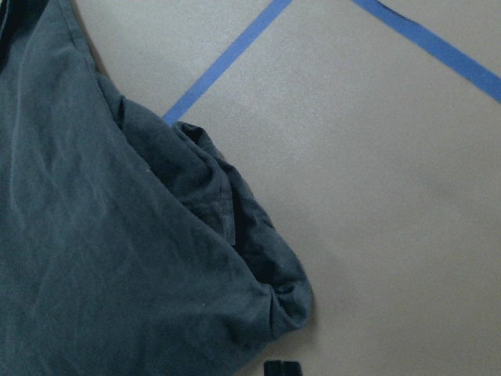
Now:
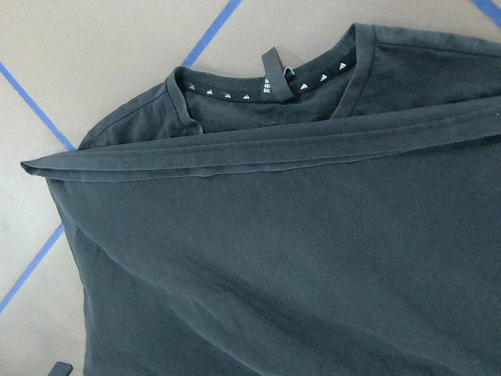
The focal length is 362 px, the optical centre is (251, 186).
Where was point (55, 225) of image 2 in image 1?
out of view
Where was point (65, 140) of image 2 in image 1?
out of view
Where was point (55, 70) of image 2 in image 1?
out of view
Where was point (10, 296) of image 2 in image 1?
out of view
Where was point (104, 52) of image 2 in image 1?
out of view
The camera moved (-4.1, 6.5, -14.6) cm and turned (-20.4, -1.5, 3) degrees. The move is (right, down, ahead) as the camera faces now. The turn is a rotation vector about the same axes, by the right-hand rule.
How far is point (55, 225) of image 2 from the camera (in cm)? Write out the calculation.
Match in image 1: out of view, so can't triangulate
Depth ≈ 47.2 cm
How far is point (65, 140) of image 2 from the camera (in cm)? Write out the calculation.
Match in image 1: out of view, so can't triangulate
Depth ≈ 44.3 cm
